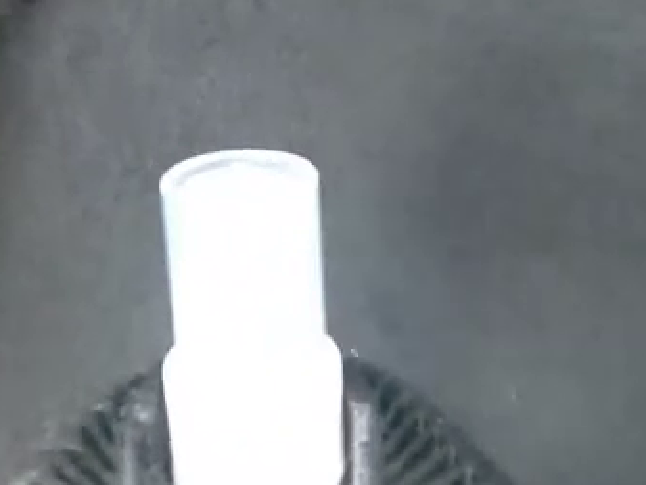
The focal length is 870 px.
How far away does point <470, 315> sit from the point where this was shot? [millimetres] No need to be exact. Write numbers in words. One hundred seventy-five millimetres.
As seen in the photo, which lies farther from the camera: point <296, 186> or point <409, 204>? Point <409, 204>.
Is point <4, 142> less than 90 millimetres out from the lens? Nope.
